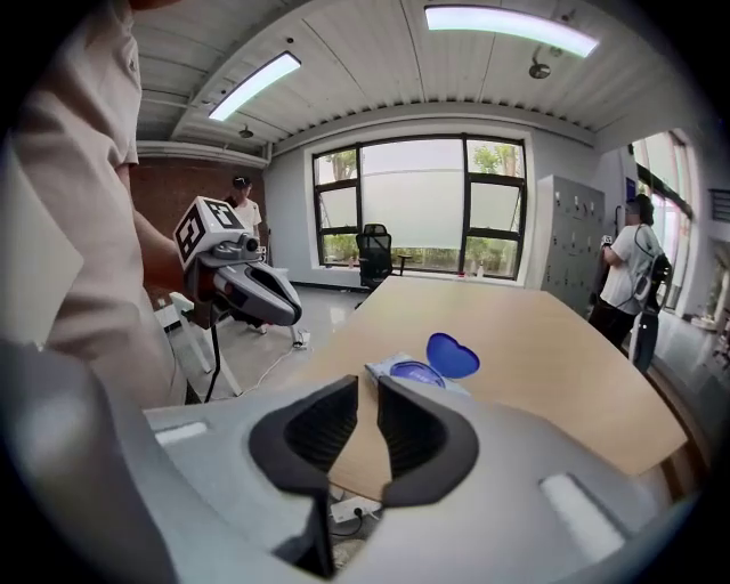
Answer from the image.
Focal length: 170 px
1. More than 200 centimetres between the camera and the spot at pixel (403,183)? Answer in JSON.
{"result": true}
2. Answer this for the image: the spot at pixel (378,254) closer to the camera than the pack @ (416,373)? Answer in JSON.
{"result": false}
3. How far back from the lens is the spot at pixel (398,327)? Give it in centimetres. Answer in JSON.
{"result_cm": 52.3}
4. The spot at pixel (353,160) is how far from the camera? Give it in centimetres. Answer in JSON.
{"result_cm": 266.0}
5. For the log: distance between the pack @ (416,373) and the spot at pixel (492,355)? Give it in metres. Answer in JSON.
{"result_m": 0.249}
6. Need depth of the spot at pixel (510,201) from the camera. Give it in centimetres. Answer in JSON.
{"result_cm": 202.0}
